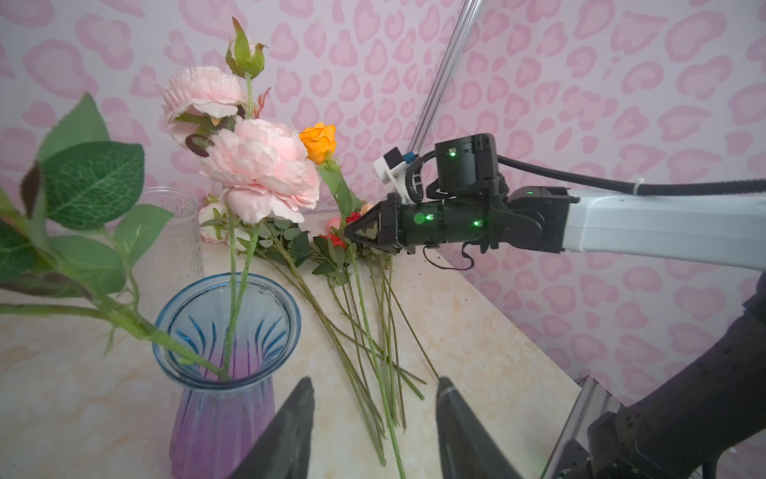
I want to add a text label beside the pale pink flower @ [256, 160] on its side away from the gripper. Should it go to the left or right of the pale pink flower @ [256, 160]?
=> Left.
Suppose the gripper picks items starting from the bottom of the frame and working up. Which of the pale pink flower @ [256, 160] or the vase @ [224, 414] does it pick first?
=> The vase.
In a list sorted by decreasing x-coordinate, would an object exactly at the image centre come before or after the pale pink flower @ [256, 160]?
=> Before.
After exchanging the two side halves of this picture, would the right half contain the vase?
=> Yes.
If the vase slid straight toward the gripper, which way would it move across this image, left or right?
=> Right.
